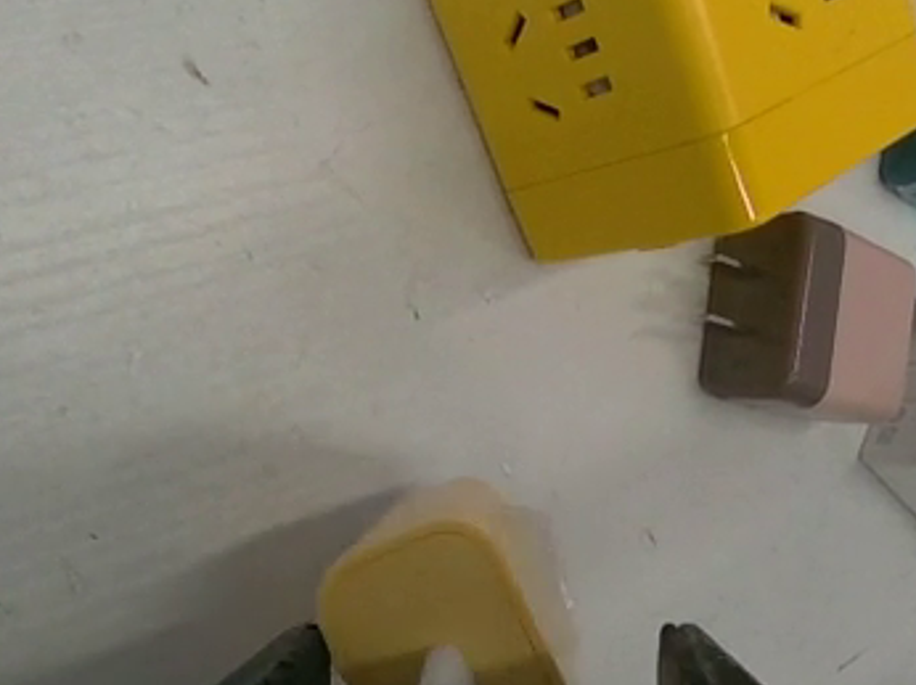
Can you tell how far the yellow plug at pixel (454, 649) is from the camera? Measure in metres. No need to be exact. I'd estimate 0.14 metres.
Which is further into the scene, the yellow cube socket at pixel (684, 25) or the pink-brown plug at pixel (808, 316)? The pink-brown plug is more distant.
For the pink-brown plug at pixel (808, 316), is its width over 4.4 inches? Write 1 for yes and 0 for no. 0
